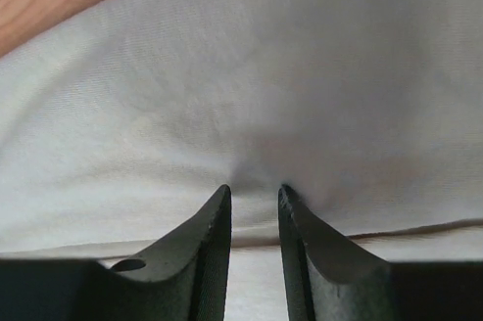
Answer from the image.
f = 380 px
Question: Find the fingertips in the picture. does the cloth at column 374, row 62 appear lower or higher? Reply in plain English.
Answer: The cloth at column 374, row 62 is higher in the picture.

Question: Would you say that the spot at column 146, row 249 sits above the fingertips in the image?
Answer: No.

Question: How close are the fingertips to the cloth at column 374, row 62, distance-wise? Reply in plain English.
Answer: The cloth at column 374, row 62 is 2.7 inches away.

